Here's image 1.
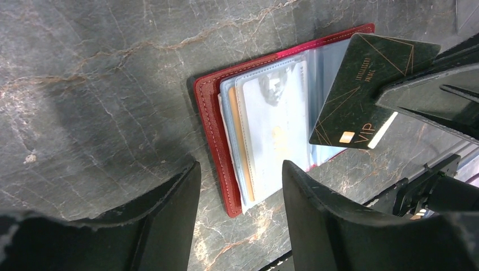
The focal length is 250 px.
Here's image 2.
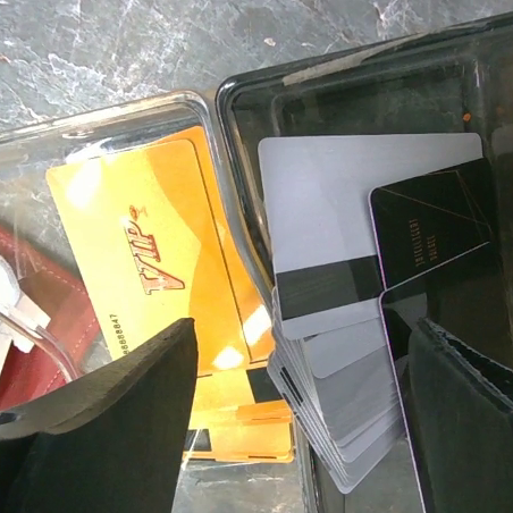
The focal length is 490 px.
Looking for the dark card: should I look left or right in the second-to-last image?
Right

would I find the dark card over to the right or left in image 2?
Right

